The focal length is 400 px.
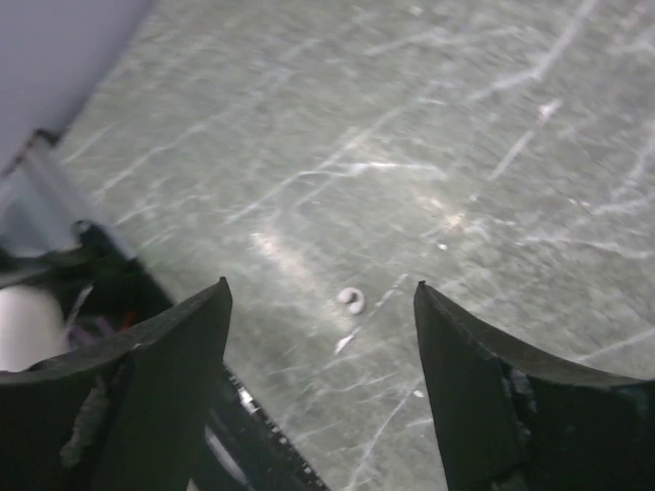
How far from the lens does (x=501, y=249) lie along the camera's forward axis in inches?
14.76

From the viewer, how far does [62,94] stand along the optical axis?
1.915ft

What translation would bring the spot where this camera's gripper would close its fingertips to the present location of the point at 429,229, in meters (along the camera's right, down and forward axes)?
(0.099, -0.032, 0.250)

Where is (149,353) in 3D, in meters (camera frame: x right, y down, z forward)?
(-0.040, 0.024, 0.087)

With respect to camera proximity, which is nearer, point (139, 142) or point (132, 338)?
point (132, 338)

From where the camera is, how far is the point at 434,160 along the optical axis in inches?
15.97

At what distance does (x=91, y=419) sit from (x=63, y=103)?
68.1 centimetres

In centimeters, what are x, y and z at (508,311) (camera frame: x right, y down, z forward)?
(15.8, 6.3, 36.7)

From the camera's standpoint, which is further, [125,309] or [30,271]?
[125,309]

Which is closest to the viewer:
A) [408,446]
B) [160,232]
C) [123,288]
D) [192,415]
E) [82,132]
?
[192,415]

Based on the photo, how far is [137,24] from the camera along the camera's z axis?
0.58 m

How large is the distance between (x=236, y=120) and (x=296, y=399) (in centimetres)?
33.1

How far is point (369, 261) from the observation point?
414mm

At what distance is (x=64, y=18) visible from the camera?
1.714ft

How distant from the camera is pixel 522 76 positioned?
1.274 ft

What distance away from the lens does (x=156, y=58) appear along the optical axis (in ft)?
1.79

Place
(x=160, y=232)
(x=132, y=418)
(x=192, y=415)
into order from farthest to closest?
(x=160, y=232) > (x=192, y=415) > (x=132, y=418)

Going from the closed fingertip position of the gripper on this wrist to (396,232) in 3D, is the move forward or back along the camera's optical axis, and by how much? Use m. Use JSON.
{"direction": "forward", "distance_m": 0.260}

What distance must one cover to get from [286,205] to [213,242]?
102 millimetres

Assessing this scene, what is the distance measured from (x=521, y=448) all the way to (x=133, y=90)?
0.63 m

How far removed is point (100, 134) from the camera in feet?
1.84

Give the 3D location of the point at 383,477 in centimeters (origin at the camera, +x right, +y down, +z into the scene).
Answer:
(4.6, 22.5, 38.3)

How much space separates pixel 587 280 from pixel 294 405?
30.6cm

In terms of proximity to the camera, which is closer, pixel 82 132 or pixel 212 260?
pixel 212 260

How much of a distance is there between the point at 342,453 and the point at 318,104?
37.2cm

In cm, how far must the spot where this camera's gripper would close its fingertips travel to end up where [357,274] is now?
26.9

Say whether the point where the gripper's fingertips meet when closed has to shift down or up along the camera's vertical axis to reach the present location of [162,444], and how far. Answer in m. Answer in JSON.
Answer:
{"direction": "down", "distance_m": 0.029}
